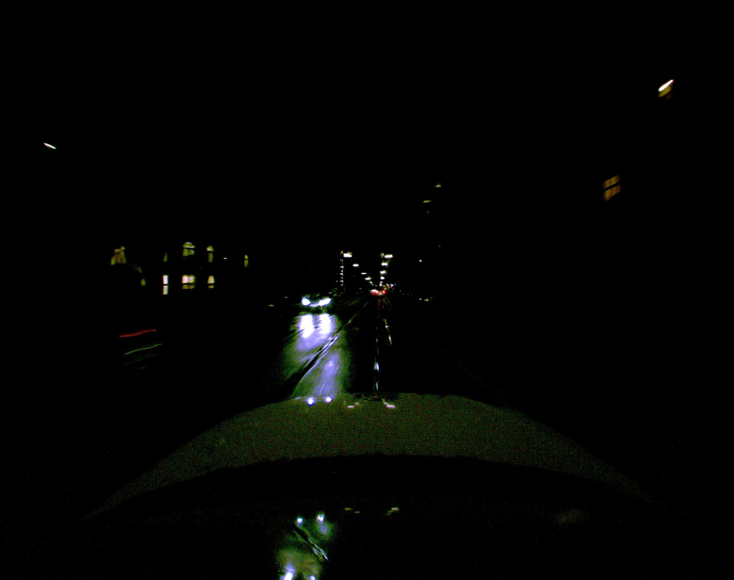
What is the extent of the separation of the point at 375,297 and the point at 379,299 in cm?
88

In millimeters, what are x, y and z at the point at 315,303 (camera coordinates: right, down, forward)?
(-4302, 1158, 20986)

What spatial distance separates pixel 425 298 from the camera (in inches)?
1167

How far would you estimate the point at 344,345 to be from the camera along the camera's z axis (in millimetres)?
7648

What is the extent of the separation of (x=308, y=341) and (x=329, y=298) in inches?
534

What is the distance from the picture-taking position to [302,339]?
27.7 ft

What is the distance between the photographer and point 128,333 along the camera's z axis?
4704 millimetres

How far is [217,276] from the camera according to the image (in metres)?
33.1

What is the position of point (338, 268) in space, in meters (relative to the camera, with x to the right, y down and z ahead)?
(-7.36, -4.28, 60.61)

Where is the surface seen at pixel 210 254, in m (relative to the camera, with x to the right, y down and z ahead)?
(-19.00, -3.95, 32.23)

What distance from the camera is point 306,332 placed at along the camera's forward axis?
9927 millimetres

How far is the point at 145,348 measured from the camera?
16.4 ft

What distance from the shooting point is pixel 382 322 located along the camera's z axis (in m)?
12.5

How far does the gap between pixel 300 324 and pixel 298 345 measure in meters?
4.99

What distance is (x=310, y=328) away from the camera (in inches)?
436
